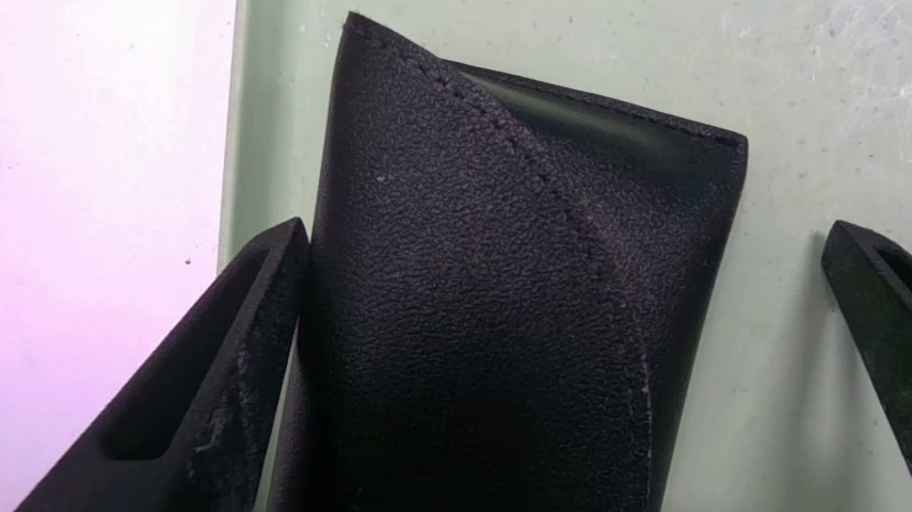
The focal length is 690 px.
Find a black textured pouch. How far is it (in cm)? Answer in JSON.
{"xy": [528, 201], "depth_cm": 10.4}
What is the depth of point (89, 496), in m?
0.068
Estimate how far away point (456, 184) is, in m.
0.104
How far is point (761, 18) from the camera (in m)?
0.130
